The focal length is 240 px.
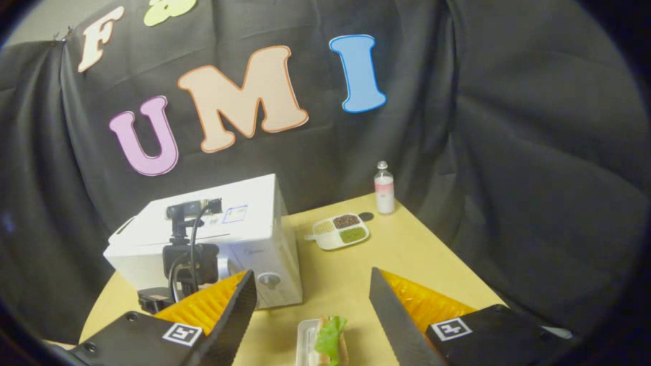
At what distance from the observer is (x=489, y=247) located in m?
0.818

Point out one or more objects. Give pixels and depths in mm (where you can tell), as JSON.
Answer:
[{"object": "microwave", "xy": [241, 238], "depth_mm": 355}, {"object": "small white tray", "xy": [302, 360]}, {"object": "small clear bottle", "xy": [383, 189]}]

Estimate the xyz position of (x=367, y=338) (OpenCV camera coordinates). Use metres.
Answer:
(0.088, 0.343, 0.348)

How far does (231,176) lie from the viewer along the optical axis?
0.744 meters

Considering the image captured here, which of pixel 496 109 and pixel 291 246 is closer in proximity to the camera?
pixel 291 246

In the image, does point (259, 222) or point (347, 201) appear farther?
point (347, 201)

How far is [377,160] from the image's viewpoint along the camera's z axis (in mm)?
829

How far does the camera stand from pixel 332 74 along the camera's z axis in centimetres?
66.2

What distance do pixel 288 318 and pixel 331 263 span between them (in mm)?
207

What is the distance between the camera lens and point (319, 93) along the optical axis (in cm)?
68.4

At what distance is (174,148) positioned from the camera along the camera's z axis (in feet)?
2.152

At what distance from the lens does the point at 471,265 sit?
936 mm

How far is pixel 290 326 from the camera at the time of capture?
1.324 feet

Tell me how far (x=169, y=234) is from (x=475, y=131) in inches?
40.78

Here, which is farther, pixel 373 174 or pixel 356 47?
pixel 373 174

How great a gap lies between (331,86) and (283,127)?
0.216 metres

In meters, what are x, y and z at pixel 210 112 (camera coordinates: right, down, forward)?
(-0.359, -0.253, 0.629)

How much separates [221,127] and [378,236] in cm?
61.2
